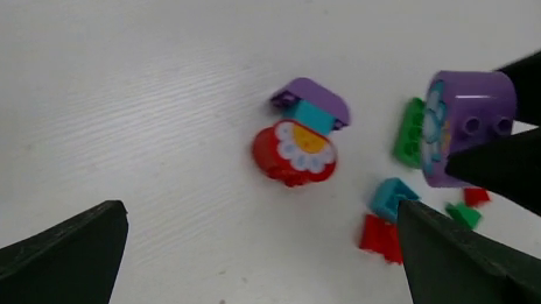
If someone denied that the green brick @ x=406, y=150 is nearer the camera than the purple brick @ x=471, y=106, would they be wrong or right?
right
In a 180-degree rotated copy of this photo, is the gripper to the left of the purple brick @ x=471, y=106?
no
